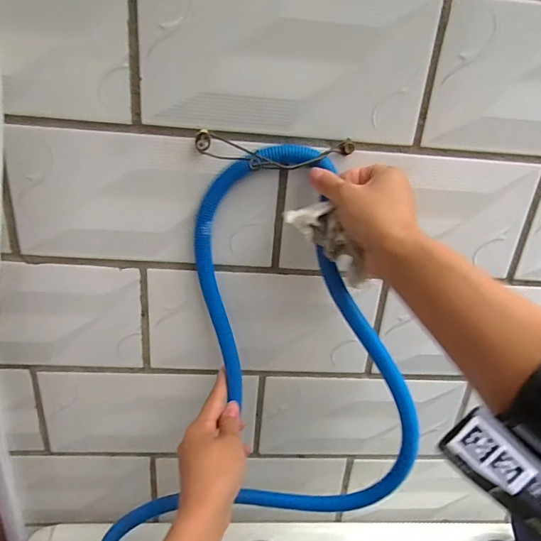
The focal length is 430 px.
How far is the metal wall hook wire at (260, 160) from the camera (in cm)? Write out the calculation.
Opposite edges: (194, 144), (350, 154)
Actual size ~ 14.4 cm
Size in pixels = sqrt((350 - 194)**2 + (154 - 144)**2) = 156 px
Distance from the camera = focal length * actual size / size in pixels = 430 * 14.4 / 156 = 39.7 cm
